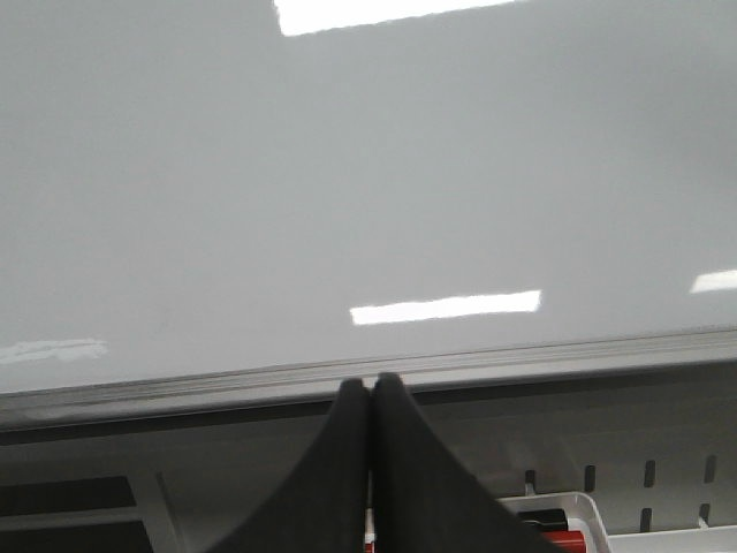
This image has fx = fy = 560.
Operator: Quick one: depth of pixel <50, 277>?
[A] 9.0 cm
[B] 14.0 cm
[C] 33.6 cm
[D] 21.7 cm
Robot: C
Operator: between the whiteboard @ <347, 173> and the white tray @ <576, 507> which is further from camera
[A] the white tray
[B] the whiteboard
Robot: A
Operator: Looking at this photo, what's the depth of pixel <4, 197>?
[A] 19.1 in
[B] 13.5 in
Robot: B
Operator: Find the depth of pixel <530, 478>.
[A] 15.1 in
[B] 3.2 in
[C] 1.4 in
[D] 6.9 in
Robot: A
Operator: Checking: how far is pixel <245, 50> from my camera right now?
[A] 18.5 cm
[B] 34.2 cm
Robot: B
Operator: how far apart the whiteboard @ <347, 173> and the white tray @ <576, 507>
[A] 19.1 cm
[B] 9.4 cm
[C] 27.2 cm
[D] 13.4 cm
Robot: C
